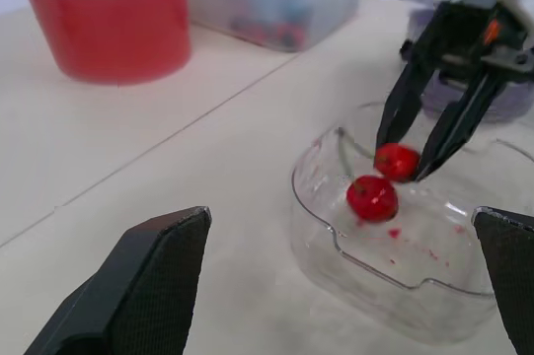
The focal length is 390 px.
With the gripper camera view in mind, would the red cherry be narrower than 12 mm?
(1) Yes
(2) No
2
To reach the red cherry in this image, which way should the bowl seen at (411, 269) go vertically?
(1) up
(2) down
1
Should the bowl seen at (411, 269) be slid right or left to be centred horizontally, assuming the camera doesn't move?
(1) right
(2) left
2
